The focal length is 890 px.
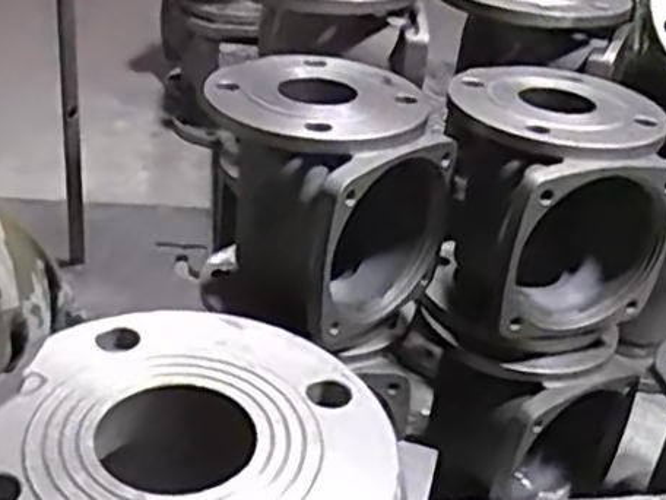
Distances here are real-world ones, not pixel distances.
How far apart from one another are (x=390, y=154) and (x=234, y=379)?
12.18 inches

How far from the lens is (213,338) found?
426mm

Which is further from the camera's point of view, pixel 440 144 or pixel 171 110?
pixel 171 110

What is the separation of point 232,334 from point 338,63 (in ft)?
1.318

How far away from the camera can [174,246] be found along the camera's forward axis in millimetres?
1222

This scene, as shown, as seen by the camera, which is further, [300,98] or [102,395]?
[300,98]

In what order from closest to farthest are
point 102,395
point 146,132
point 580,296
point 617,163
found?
point 102,395 → point 617,163 → point 580,296 → point 146,132

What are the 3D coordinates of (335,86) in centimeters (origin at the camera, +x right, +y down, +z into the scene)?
(0.2, -13.3, 72.5)

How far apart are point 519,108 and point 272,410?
43.8 cm

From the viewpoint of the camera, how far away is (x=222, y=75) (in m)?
0.732

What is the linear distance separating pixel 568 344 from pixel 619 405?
0.093m

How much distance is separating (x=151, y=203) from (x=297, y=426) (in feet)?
3.375

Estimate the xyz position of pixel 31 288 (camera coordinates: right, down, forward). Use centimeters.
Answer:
(-13.4, 1.7, 39.0)

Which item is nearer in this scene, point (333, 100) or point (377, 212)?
point (333, 100)

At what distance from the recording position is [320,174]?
666 millimetres

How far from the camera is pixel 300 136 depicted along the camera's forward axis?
2.192 ft

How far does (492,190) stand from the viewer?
73.6cm

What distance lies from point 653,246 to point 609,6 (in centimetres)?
27.5

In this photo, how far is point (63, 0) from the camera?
3.311 ft

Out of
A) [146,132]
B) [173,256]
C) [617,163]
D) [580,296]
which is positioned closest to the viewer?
[617,163]

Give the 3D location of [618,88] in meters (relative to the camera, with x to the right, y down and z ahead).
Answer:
(0.251, -0.142, 0.790)

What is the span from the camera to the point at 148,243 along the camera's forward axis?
1238mm

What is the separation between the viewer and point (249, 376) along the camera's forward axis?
0.402 meters
